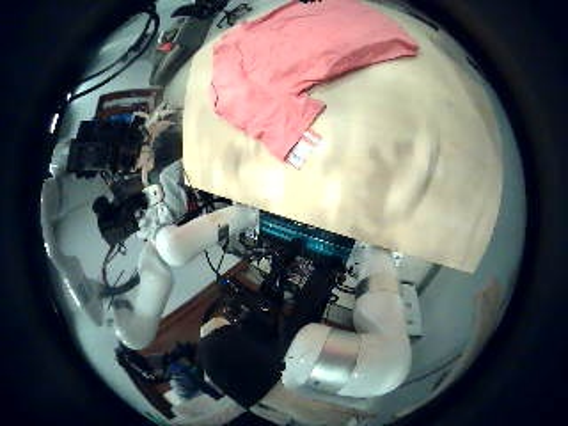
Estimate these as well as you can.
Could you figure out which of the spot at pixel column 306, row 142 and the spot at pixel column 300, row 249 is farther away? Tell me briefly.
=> The spot at pixel column 300, row 249 lies farther out.
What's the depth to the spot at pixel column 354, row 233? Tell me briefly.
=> The spot at pixel column 354, row 233 sits about 28.3 cm away.
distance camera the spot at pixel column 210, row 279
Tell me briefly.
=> Roughly 134.2 cm from the viewpoint.
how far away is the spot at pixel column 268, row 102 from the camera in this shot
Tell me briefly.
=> Looks like 27.4 cm.
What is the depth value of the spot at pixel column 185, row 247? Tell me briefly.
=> The spot at pixel column 185, row 247 sits about 27.0 cm away.
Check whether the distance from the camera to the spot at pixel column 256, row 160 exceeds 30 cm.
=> yes
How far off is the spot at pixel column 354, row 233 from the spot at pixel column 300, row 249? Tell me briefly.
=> Somewhere around 19.9 cm.
